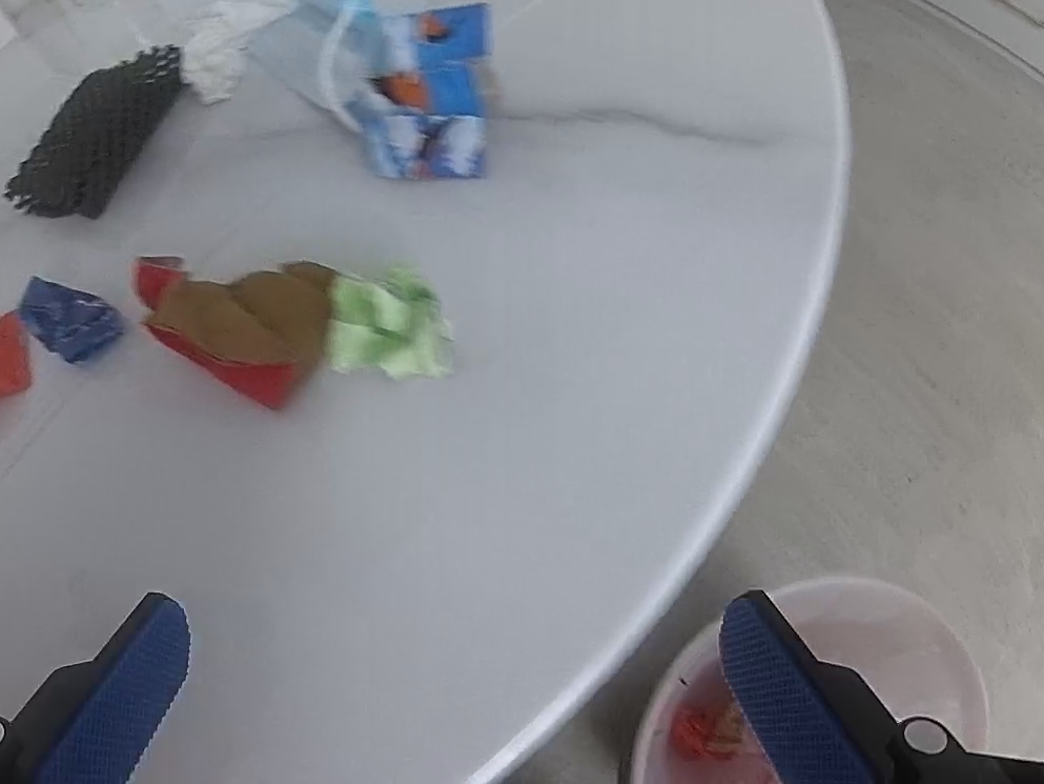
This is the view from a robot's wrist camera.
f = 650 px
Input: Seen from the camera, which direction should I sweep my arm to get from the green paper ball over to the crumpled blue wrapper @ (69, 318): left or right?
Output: left
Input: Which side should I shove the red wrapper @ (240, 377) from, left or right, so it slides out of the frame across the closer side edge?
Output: right
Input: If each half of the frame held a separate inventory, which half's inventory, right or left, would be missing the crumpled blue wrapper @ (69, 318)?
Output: right
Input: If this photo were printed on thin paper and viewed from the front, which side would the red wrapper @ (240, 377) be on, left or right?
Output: left
